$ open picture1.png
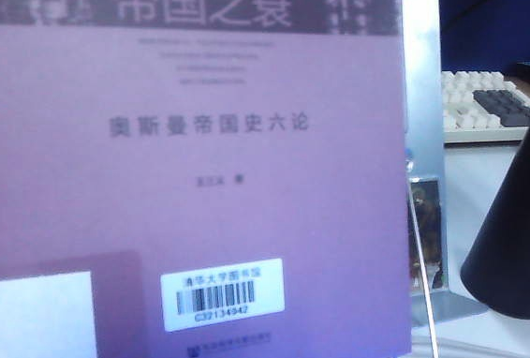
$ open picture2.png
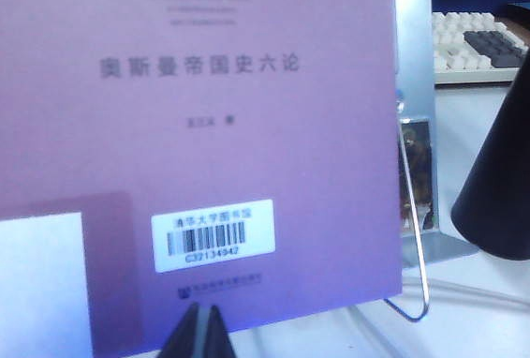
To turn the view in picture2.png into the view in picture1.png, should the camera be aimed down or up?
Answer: up
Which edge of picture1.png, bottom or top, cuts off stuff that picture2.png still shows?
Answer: bottom
